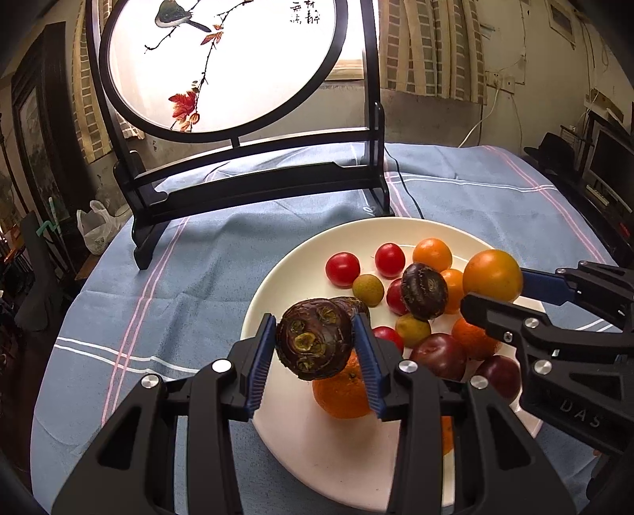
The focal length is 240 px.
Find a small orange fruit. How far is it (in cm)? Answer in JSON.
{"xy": [432, 251], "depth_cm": 20.0}
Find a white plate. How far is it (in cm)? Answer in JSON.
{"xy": [344, 460], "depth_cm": 11.3}
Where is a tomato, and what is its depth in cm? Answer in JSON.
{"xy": [342, 267], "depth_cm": 20.7}
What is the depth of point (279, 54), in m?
0.19
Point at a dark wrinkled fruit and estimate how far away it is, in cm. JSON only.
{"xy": [313, 342], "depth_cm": 11.1}
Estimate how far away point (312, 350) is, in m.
0.11
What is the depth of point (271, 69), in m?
0.20
